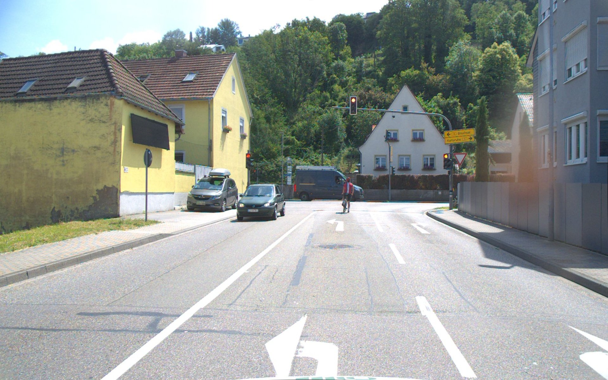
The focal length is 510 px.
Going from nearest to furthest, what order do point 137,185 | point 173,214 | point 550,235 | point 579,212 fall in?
point 579,212 < point 550,235 < point 137,185 < point 173,214

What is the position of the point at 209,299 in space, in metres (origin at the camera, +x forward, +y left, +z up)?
(6.84, 1.33, -1.43)

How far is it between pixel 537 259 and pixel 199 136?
936 inches

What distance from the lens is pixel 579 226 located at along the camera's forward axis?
12.0m

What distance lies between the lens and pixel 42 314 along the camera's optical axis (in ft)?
19.8

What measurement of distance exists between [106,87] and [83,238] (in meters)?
10.0

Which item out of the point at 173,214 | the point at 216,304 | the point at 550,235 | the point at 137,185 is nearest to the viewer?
the point at 216,304

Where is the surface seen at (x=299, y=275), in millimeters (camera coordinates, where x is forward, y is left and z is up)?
(8634, 154, -1425)

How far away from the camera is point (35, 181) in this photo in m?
21.3

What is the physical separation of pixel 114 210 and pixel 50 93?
573 cm

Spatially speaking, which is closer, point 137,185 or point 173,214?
point 137,185

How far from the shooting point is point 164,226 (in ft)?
55.8

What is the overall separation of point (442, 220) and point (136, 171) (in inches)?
504

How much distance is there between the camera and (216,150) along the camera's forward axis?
3125 centimetres

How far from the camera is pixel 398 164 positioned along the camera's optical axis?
5557 cm

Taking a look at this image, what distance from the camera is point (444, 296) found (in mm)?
7244

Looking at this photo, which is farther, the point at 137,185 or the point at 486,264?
the point at 137,185

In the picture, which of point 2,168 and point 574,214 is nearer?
point 574,214

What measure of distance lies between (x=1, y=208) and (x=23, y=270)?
53.4ft

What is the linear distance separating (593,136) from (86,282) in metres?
14.3

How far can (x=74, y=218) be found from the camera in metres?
20.6

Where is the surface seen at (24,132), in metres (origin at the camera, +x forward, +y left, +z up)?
(21.56, 12.00, 2.20)

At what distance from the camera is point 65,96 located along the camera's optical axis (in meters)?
21.2
